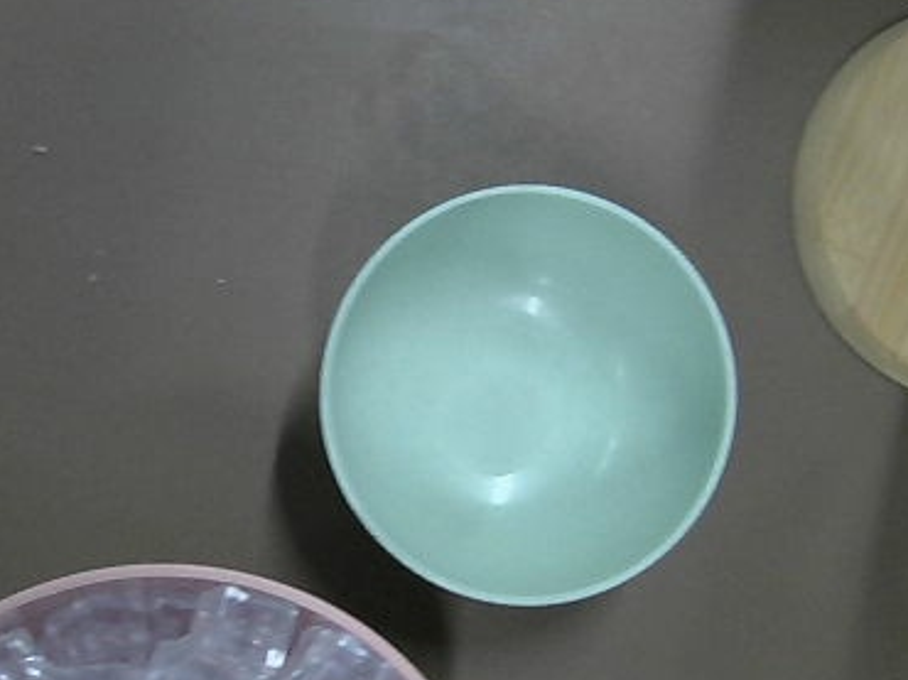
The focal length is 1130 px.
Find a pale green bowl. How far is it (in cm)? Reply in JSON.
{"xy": [528, 394], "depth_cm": 41.0}
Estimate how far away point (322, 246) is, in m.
0.415
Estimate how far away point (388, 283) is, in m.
0.372
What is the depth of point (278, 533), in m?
0.411
